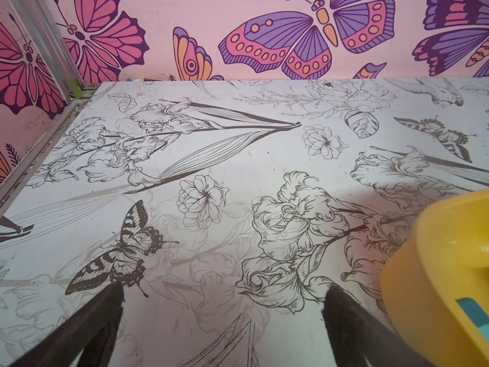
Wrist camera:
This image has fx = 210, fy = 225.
Q: Robot self-check: advance 15 centimetres in gripper direction; still short of the yellow tray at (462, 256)?
A: No
Q: What lateral offset separates the yellow tray from the gripper's fingertips?
A: To line the gripper up with the yellow tray, it needs to move 20 centimetres right.
